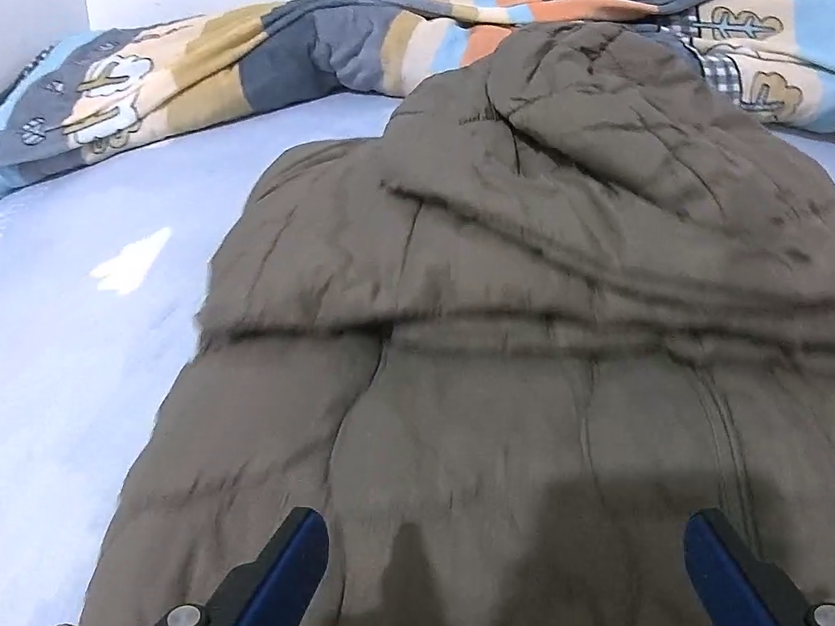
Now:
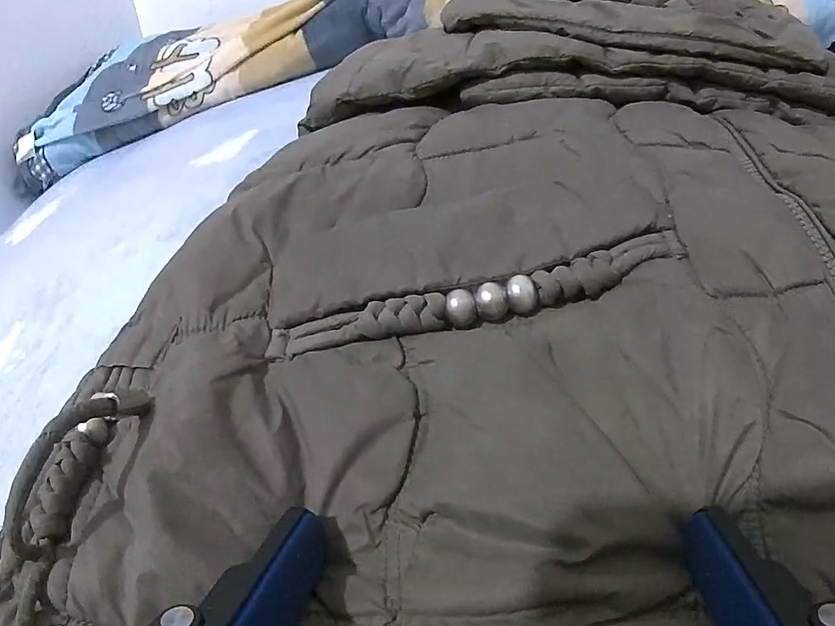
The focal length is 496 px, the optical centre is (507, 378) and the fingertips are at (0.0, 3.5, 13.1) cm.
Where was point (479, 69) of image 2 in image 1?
[416, 311]
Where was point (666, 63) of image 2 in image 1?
[671, 320]
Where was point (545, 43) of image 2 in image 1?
[511, 283]
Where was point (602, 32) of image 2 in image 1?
[592, 265]
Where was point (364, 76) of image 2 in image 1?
[268, 291]
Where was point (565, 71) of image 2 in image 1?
[532, 319]
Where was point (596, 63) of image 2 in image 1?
[577, 315]
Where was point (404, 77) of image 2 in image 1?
[319, 302]
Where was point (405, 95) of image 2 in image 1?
[319, 328]
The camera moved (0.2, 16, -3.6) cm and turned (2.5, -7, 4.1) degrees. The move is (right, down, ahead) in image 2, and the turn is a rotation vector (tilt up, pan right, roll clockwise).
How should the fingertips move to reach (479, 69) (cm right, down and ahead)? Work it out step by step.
Match in image 1: (416, 311)
Lens distortion: too large to triangulate
Depth: about 24.4 cm
Right of the camera: about -1.6 cm
Down from the camera: about -17.7 cm
From the fingertips = (right, down, depth) - fingertips = (-1.6, -17.7, 24.4) - (0.0, 3.5, 13.1) = (-1.6, -21.2, 11.3) cm
Would closing now pinch that exact spot? no
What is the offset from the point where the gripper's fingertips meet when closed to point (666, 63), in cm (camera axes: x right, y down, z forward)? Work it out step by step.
Match in image 1: (671, 320)
Lens distortion: too large to triangulate
Depth: about 23.5 cm
Right of the camera: about 9.3 cm
Down from the camera: about -18.3 cm
From the fingertips = (right, down, depth) - fingertips = (9.3, -18.3, 23.5) - (0.0, 3.5, 13.1) = (9.3, -21.8, 10.4) cm
Would closing now pinch that exact spot? no
